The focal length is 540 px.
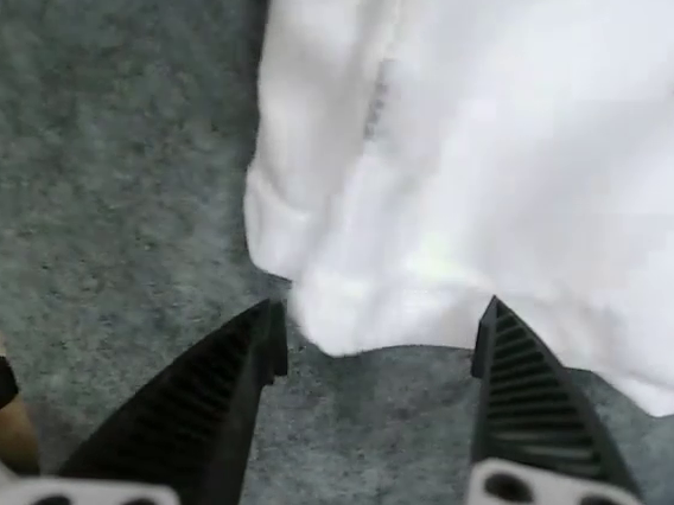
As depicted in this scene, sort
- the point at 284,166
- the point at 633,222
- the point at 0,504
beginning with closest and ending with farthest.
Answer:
the point at 0,504 < the point at 284,166 < the point at 633,222

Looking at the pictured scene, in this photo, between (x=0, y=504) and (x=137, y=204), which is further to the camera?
(x=137, y=204)

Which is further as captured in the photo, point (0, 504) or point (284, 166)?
point (284, 166)

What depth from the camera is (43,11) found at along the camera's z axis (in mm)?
120

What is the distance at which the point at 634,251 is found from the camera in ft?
0.488

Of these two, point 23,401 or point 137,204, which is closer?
point 137,204

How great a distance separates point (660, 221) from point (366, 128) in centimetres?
8.4

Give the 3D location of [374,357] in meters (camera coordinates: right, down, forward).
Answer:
(0.012, 0.032, 0.168)

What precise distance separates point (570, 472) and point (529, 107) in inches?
3.37

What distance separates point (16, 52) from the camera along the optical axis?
124 mm

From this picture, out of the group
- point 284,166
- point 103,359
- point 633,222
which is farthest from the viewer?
point 103,359

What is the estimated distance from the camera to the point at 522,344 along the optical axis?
11.2cm

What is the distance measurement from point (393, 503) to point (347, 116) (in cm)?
14.6

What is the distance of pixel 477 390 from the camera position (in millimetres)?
174

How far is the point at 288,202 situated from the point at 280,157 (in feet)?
0.036

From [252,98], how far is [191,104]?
0.015 meters

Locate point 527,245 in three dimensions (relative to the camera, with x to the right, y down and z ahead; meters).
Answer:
(0.051, -0.002, 0.146)

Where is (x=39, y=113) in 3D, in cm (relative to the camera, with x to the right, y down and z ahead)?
(-7.4, -3.5, 13.1)

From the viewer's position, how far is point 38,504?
0.073m

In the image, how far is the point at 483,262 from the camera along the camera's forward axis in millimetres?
145

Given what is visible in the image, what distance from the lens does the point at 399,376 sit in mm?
171

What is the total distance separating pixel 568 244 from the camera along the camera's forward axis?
148mm

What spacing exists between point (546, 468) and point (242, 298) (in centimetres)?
9.7
